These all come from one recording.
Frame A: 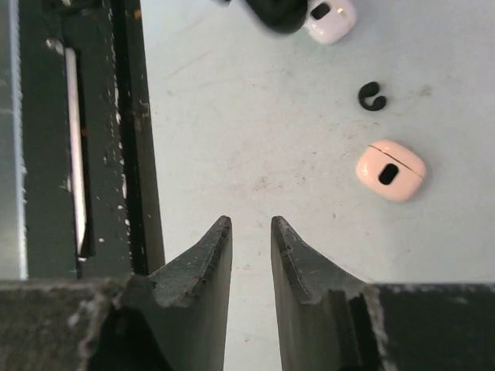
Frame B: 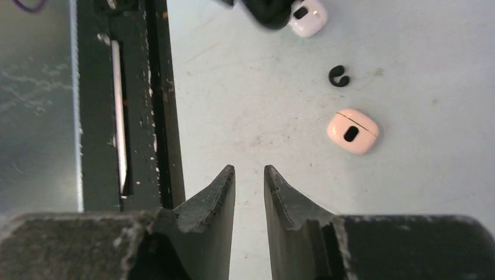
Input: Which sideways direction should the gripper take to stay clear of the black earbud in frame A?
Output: left
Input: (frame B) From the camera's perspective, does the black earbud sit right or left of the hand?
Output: right
